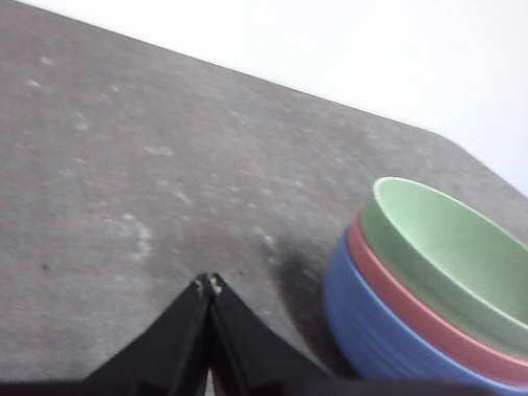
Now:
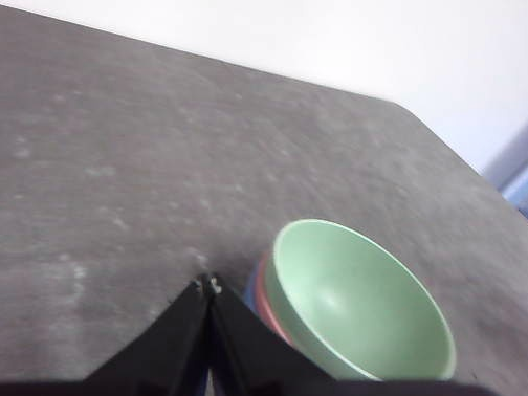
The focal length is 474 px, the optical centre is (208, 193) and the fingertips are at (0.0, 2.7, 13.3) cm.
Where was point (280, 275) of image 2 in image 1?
[383, 215]
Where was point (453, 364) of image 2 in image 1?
out of view
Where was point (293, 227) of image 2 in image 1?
[386, 181]
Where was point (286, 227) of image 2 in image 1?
[379, 179]
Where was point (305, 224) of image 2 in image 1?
[398, 181]
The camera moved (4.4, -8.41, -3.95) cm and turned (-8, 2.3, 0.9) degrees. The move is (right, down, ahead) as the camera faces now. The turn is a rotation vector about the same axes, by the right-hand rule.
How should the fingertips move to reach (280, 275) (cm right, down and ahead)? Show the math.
Match in image 1: (383, 215)
Lens distortion: small
Without the rotation = (383, 215) rotated by (8, -2.3, -0.9) degrees = (362, 146)
Disparity in y = 146 − 275 = -129 px
Pixels from centre = 146 − 193 = -47 px
Depth = (focal length × move down − pixels from centre × move ahead) ÷ disparity = (474 × (-8.41) − (-47) × (-3.95)) ÷ (-129) = (-3986.34 − 185.65) ÷ (-129) = -4171.99 ÷ (-129) = 32.3 cm
Right of the camera = (x − centre x) × depth ÷ focal length = (280 − 208) × 32.3 ÷ 474 = 4.9 cm
Down from the camera = (y − centre y) × depth ÷ focal length = (275 − 193) × 32.3 ÷ 474 = 5.6 cm
From the fingertips = (right, down, depth) − fingertips = (4.9, 5.6, 32.3) − (0.0, 2.7, 13.3) = (4.9, 2.9, 19.0) cm
Between the fingers? no
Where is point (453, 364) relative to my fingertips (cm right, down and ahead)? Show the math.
Match in image 1: out of view, so can't triangulate
Estimated depth ≈ 32.5 cm
Right of the camera ≈ 16.6 cm
Down from the camera ≈ 11.6 cm
From the fingertips = (right, down, depth) − fingertips = (16.6, 11.6, 32.5) − (0.0, 2.7, 13.3) = (16.6, 8.9, 19.2) cm
Between the fingers? no
